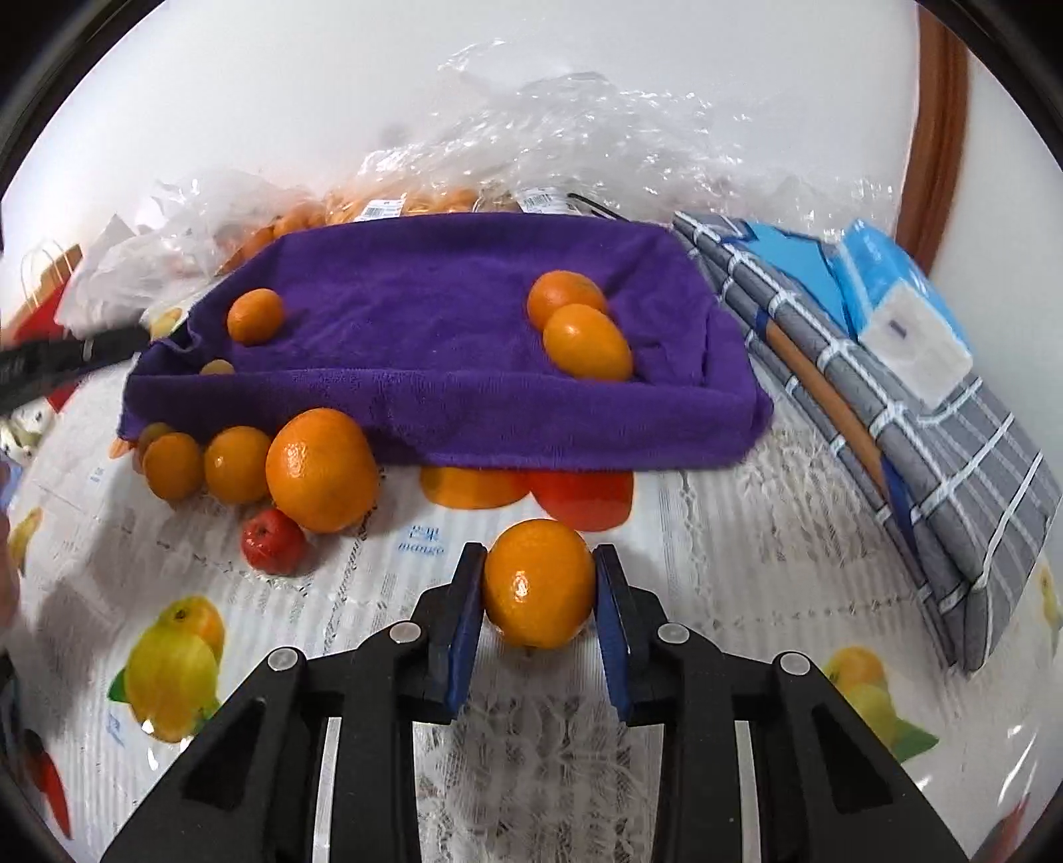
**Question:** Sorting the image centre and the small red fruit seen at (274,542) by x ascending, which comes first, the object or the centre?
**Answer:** the object

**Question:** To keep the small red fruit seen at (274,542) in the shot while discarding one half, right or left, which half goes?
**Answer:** right

